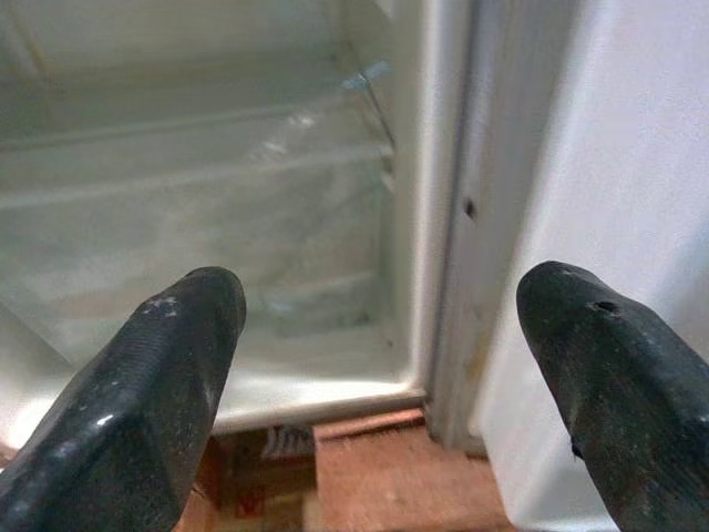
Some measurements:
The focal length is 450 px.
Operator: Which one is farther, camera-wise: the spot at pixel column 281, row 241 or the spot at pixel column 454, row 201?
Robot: The spot at pixel column 281, row 241
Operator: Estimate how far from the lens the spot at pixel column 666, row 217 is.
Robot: 14.3 centimeters
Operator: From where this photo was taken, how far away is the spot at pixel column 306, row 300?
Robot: 48.7 centimeters
